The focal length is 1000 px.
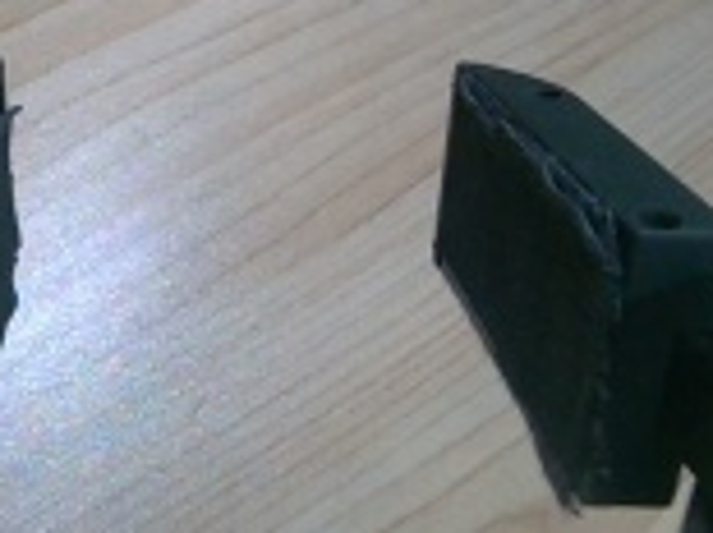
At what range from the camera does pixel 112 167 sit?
0.164m

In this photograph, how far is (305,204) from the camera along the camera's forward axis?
0.177m

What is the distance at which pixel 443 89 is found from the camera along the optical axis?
8.05 inches

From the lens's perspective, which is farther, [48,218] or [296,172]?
[296,172]

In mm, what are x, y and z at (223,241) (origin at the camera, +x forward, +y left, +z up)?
(167, 23, 4)

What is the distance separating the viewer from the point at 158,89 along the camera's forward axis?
6.92 inches

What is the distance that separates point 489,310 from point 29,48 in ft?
0.336

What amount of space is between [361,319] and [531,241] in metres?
0.076

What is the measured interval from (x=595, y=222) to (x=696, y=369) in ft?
0.045

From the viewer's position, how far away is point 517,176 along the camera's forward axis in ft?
0.323

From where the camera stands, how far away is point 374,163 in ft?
0.618

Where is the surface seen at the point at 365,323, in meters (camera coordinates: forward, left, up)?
(0.171, -0.001, -0.009)

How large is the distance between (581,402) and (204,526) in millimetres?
72

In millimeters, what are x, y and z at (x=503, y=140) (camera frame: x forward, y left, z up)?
(101, -14, 12)

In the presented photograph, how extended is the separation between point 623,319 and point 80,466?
0.085 metres

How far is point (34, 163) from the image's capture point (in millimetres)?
159

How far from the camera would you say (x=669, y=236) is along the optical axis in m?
0.083

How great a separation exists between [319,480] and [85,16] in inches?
3.61

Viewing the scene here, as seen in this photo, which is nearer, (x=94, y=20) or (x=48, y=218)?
(x=48, y=218)

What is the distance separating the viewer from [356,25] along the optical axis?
20.3 centimetres
